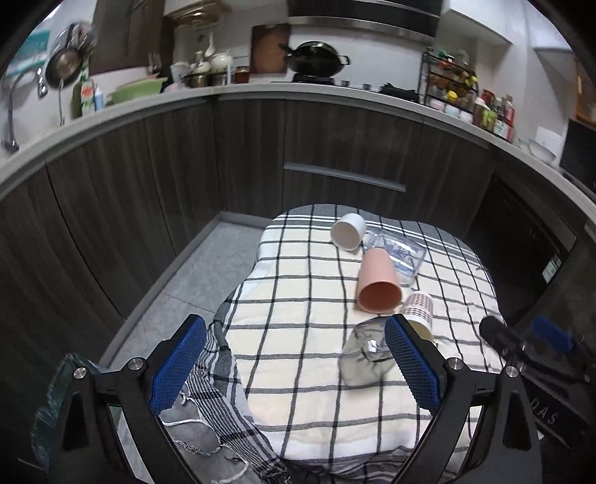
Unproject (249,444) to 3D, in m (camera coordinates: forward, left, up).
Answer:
(0.182, 0.051, -0.212)

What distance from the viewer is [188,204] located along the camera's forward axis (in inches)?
40.16

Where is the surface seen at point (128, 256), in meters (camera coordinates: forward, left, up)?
(0.688, 0.625, -0.015)

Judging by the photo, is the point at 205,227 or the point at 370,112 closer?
the point at 370,112

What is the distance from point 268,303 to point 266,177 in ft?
2.97

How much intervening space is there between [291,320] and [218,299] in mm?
722

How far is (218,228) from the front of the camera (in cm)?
137.1

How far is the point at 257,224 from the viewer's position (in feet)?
4.44

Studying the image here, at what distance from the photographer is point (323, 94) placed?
800 millimetres

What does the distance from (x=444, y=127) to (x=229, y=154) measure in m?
1.06

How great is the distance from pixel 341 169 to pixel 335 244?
64.6 centimetres

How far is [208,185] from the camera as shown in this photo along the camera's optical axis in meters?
1.14

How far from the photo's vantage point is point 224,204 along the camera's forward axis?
1321 millimetres

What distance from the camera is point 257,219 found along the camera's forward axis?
1329 mm

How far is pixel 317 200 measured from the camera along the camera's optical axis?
114.9 centimetres

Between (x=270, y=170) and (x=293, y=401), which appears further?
(x=270, y=170)

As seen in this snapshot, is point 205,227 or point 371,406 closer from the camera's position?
point 371,406

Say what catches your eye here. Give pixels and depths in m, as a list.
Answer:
- tumbler (363, 353): 0.226 m
